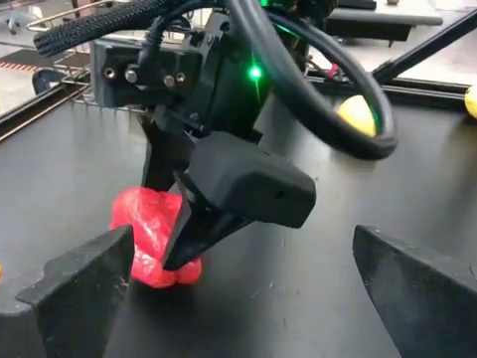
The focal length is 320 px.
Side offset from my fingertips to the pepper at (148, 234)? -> About 2.3 in left.
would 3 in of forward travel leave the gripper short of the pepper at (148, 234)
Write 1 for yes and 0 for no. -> 1
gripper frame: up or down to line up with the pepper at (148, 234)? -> It's down in the gripper's frame.
